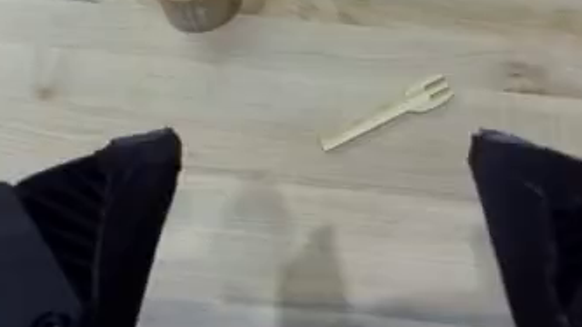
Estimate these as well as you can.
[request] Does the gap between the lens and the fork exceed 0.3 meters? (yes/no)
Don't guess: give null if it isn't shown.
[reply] yes
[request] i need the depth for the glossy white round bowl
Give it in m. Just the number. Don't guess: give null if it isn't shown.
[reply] null
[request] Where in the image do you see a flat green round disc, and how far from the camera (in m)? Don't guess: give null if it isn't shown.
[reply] null
